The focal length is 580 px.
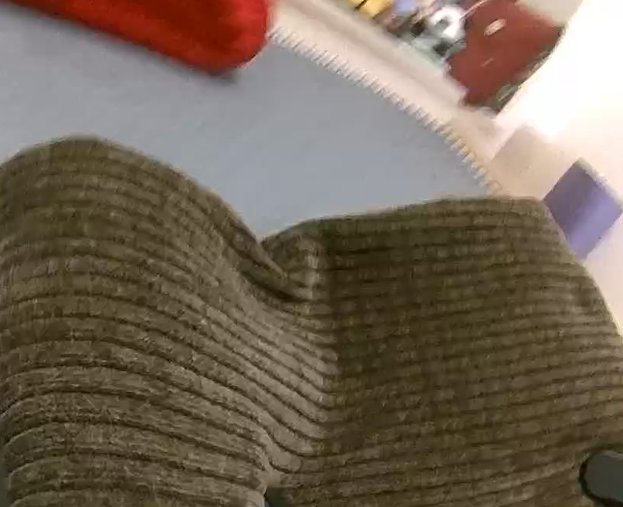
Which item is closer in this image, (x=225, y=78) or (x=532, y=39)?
(x=225, y=78)

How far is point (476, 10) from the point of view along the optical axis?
68.72 inches

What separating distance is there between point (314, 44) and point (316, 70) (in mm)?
237

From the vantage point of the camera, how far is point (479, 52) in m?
1.680

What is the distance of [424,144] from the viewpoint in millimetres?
1333

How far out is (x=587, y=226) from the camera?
1.535 metres

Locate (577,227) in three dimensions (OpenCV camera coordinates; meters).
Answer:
(0.772, -0.106, 1.534)

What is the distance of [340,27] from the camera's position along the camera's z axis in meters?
1.444

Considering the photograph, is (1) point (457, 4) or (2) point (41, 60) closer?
(2) point (41, 60)

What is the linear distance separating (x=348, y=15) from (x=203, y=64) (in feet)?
2.592

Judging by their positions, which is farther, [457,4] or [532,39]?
[457,4]

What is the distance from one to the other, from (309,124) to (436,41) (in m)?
1.090

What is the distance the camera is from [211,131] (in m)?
0.593

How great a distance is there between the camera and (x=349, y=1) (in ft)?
5.119

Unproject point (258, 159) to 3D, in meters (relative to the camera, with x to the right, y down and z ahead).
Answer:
(-0.054, -0.100, 0.606)

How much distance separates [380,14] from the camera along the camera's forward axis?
5.318ft

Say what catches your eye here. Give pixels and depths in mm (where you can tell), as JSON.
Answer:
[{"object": "purple box", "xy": [584, 218], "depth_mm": 1523}, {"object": "folded brown corduroy pants", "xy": [194, 341]}]

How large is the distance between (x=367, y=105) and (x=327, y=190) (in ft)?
2.193
